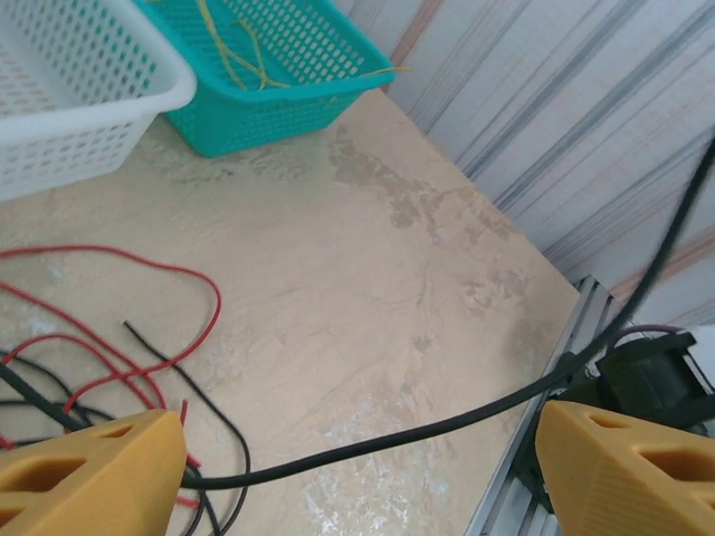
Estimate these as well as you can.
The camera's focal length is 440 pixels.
How far is the white basket near x=91, y=72 beyond where the jaws currently end, along the gripper axis? Roughly is fine.
around 32 centimeters
Which side would I find the white basket near x=91, y=72 on relative to my fingers, left or right?
left
For pointing straight at the white basket near x=91, y=72, is the needed shift up or down in the camera frame?
up
